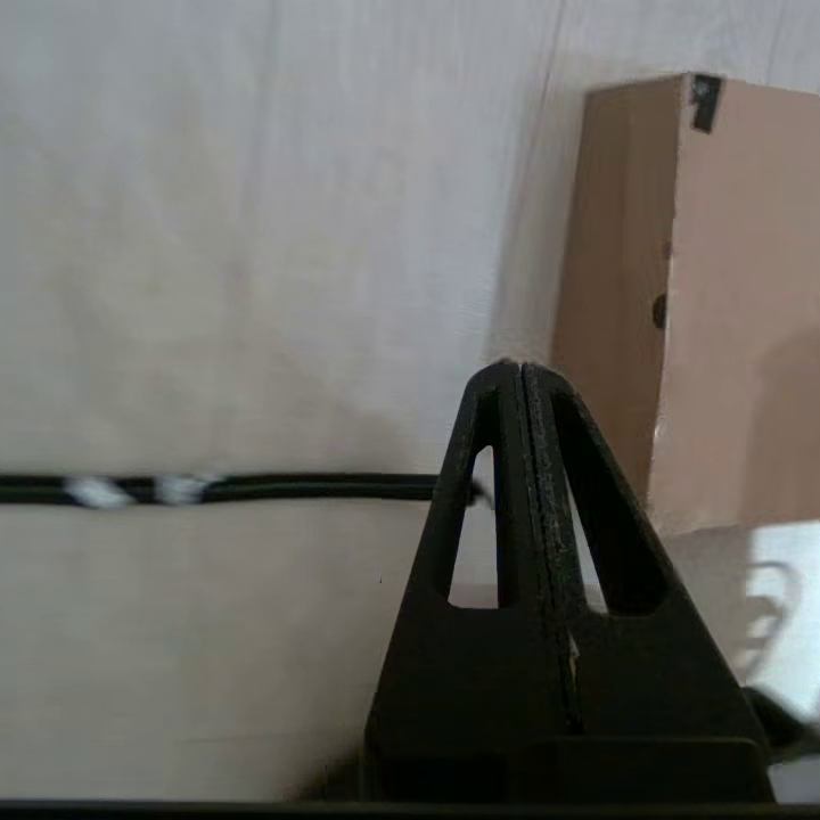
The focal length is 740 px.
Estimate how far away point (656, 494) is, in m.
0.524
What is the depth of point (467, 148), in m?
0.574
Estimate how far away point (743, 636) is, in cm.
83.2
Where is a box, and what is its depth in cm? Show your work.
Position in the image: (790, 218)
Opposite edges: (737, 525), (809, 94)
Span in the image = sqrt((809 - 737)^2 + (525 - 94)^2) = 437 px
Real span: about 31.2 cm
Distance = focal length * real span / span in the image = 740 * 31.2 / 437 = 52.8 cm
